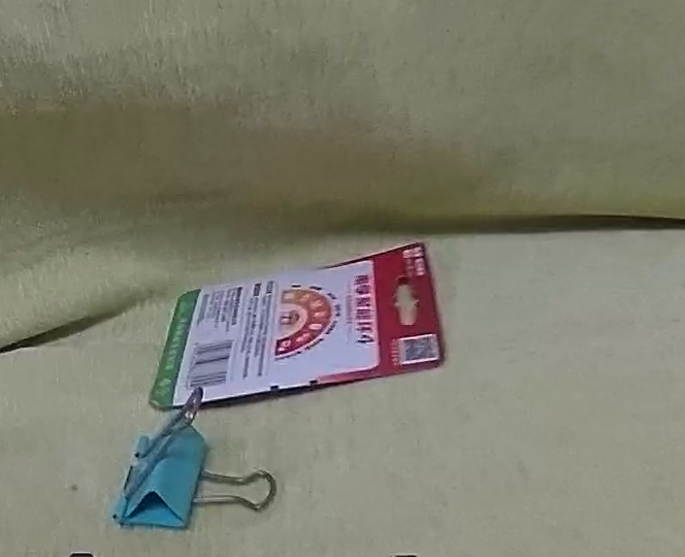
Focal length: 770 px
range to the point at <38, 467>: 9.2 inches
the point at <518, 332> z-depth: 10.3 inches
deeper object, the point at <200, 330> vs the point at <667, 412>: the point at <200, 330>
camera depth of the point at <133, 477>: 8.7 inches
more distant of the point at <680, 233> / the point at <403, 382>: the point at <680, 233>
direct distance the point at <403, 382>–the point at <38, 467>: 4.9 inches
